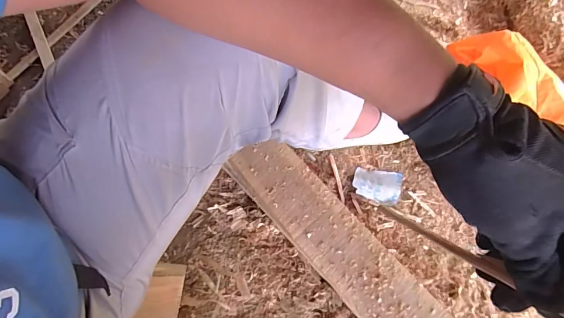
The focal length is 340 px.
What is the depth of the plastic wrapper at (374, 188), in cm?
73.8
